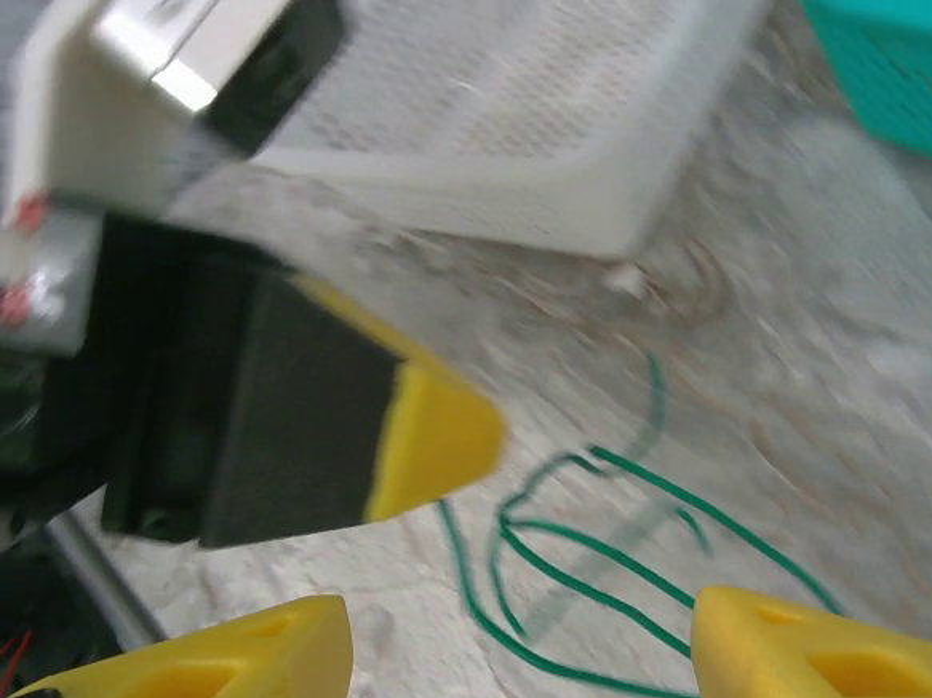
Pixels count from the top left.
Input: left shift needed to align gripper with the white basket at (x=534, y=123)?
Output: no
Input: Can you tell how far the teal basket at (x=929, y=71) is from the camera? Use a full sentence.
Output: The camera depth at the teal basket at (x=929, y=71) is 0.226 m.
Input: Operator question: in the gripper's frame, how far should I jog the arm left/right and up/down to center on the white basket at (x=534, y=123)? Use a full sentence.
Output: The alignment correction needed for the white basket at (x=534, y=123) in the tool frame is 0.015 m to the right and 0.052 m up.
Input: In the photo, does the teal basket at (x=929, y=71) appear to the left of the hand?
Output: no
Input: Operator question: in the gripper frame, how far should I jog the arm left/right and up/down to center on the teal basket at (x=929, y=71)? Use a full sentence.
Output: Aligning the claw with the teal basket at (x=929, y=71) in the gripper's frame takes 0.151 m to the right and 0.079 m up.
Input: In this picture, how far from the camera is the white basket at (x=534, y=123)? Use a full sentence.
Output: The z-distance from the camera to the white basket at (x=534, y=123) is 0.418 m.
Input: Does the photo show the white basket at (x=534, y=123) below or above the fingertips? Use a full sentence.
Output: In the photo, the white basket at (x=534, y=123) is above the fingertips.
